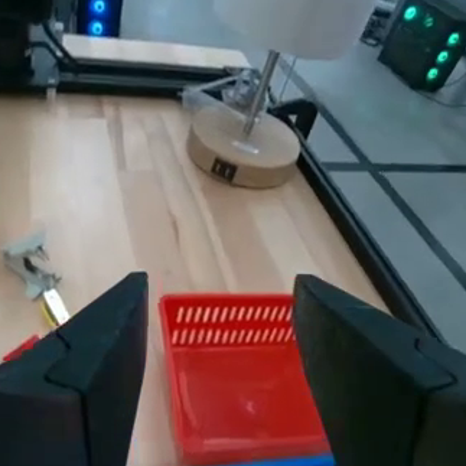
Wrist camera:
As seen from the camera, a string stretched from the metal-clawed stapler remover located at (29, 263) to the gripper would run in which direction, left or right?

Right

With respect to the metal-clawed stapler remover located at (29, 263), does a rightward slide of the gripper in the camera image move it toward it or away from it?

Away from it

